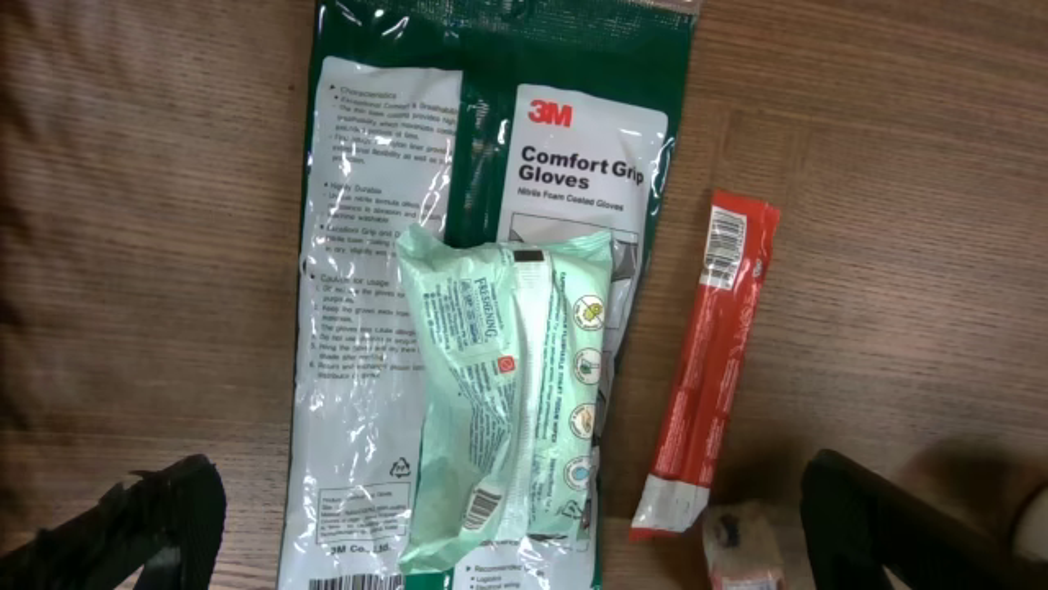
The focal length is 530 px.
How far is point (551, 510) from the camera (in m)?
0.19
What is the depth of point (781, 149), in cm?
22.6
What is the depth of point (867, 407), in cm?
24.8
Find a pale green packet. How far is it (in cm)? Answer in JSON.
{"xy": [508, 300], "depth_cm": 18.0}
